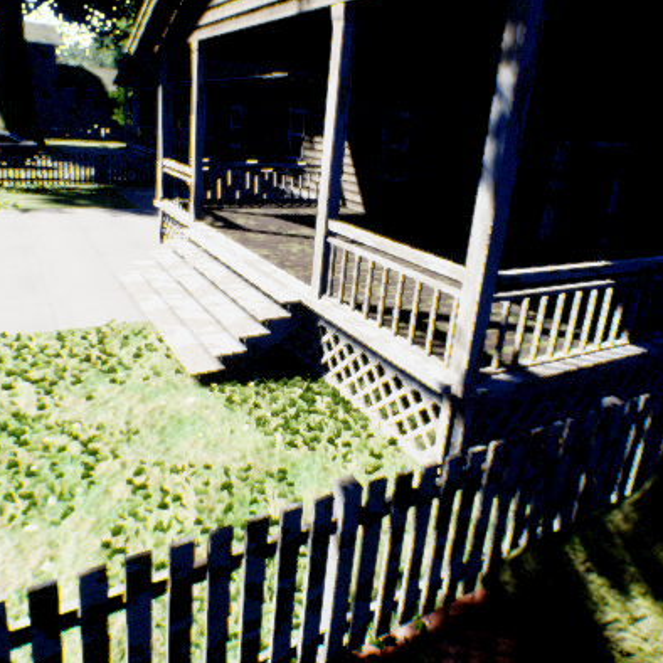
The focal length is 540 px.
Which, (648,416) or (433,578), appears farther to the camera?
(648,416)

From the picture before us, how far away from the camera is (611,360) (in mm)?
5898

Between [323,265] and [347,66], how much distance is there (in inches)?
92.1

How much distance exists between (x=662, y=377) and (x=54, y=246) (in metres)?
11.8

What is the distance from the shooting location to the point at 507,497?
397cm

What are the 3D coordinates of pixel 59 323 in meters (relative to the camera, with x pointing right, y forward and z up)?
(-4.10, 7.92, 0.13)

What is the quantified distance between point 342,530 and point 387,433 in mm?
2937

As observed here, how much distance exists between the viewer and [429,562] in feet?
12.3

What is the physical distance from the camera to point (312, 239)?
10423 millimetres

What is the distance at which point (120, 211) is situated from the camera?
1648 centimetres

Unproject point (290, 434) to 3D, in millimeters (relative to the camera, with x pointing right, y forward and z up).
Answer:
(-453, 5869, -1080)

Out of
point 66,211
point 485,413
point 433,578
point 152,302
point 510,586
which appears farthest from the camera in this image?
point 66,211

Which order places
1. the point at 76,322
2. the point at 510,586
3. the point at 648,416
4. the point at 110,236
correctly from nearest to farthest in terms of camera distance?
the point at 510,586 < the point at 648,416 < the point at 76,322 < the point at 110,236

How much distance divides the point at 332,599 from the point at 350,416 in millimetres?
3082

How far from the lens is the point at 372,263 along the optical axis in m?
5.91

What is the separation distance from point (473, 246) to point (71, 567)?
3.95 m

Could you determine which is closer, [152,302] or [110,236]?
[152,302]

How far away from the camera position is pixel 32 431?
5357 millimetres

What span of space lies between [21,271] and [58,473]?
22.2 ft

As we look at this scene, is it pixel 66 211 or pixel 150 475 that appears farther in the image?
pixel 66 211

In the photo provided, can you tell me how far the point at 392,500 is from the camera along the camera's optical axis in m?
3.33

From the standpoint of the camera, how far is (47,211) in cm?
1550

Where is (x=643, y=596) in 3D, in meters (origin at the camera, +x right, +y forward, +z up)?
(1.87, 3.55, -1.58)
